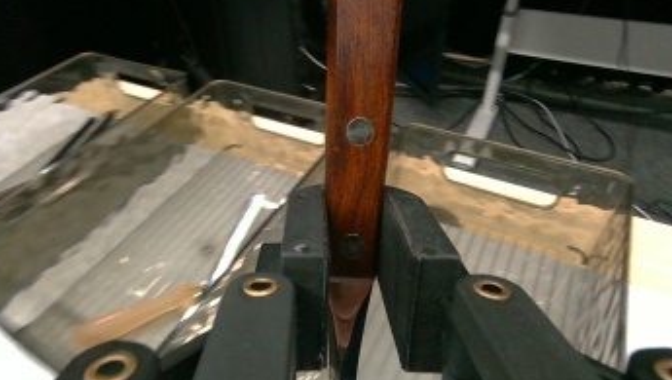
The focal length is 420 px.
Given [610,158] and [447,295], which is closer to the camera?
[447,295]

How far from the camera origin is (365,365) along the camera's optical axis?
0.27 meters

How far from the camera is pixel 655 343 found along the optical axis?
0.28m

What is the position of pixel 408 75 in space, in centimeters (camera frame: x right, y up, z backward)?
(27.9, 45.0, -167.4)

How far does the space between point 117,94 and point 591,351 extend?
0.50 metres

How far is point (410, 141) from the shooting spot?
340 mm

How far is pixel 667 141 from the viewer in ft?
4.97

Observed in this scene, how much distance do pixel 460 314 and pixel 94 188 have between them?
353 millimetres

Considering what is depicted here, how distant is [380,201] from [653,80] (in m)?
2.09

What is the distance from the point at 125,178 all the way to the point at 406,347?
35.2cm

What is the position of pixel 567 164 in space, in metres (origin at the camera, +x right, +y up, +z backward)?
(0.154, 0.017, -0.291)

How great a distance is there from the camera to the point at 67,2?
1.02 metres

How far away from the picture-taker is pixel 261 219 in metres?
0.36

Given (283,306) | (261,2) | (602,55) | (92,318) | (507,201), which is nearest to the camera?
(283,306)

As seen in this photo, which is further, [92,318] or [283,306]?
[92,318]

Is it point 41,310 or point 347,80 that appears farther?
point 41,310

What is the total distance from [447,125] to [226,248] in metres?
1.41

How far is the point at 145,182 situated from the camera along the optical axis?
384 mm

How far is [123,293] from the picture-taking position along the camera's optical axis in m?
0.31

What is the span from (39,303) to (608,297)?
1.246ft

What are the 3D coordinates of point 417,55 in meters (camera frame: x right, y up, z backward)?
(0.299, 0.496, -1.581)

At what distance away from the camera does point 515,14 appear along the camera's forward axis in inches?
57.44

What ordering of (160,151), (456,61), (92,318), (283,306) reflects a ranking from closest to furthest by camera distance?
1. (283,306)
2. (92,318)
3. (160,151)
4. (456,61)
